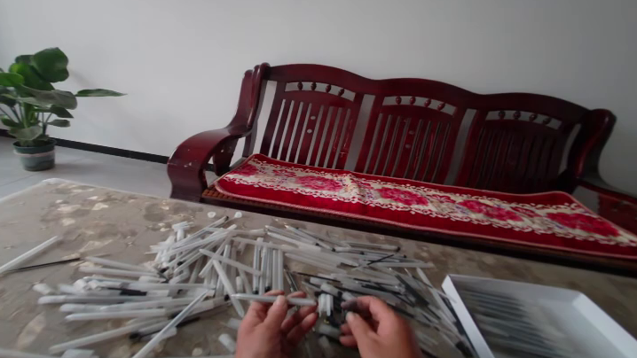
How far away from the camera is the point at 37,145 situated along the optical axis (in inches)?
57.58

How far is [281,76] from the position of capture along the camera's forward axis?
51.18 inches

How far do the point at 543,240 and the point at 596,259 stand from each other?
158 mm

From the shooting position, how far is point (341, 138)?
4.524 feet

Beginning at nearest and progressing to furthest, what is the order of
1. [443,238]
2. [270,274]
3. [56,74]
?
[270,274]
[443,238]
[56,74]

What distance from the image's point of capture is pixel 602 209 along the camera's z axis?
1326 mm

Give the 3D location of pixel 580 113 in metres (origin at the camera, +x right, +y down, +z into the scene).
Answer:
(1.227, -0.413, 1.294)

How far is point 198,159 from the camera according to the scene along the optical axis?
0.922 meters

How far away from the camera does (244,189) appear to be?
1.005 m

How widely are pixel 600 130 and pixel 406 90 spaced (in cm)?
90.8

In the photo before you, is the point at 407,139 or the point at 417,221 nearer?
the point at 417,221

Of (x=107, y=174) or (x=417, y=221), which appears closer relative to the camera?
(x=417, y=221)

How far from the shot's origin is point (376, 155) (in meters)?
1.401

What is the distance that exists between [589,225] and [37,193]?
184.7 centimetres

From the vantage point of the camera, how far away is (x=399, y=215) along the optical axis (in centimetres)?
102.5

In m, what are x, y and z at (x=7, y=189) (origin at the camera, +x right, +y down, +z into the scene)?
(-1.686, 0.075, 1.498)

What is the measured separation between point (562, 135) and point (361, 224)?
1227 millimetres

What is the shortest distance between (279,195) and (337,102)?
27.23 inches

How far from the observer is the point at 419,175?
1445 mm

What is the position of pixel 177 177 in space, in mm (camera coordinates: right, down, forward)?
(-469, -10, 929)

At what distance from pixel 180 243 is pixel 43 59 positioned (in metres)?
1.578

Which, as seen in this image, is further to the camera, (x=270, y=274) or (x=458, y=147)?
(x=458, y=147)

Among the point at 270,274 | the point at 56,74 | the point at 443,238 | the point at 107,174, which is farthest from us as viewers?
the point at 107,174
